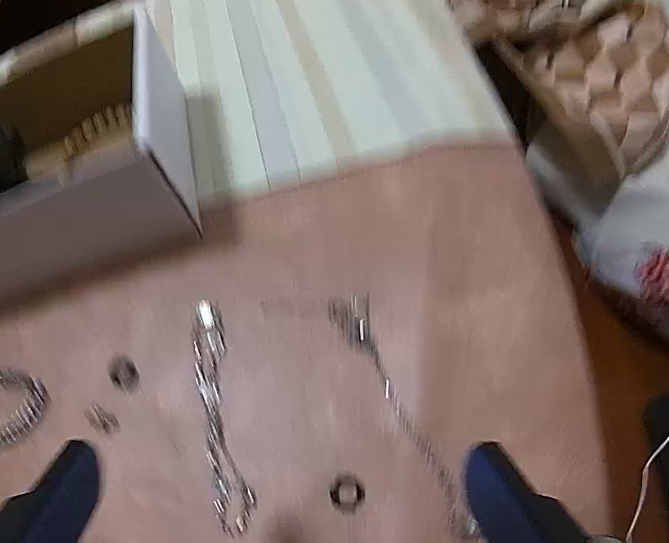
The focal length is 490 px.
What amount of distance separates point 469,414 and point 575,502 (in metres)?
0.06

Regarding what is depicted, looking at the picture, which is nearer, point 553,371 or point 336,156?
point 553,371

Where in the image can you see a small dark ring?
(347, 493)

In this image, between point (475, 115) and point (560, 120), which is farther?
point (560, 120)

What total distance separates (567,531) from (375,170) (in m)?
0.21

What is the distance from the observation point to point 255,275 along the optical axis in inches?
9.18

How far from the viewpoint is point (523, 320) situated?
0.692 ft

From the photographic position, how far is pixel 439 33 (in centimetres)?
29.9

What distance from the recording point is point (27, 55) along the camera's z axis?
36.4 cm

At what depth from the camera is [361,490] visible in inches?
7.29

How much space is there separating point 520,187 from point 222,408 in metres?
0.19

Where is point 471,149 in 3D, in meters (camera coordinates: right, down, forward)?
(0.076, -0.067, 0.255)

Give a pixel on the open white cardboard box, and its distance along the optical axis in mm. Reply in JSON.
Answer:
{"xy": [64, 218], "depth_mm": 205}

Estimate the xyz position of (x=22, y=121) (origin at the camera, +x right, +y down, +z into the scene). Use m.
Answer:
(-0.205, -0.106, 0.268)

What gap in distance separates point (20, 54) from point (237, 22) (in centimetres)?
23.4

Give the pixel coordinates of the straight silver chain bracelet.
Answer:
(210,397)

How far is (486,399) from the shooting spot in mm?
197

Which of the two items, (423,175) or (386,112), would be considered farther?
(386,112)

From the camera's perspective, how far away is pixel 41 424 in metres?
0.21

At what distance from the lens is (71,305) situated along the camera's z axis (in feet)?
0.78
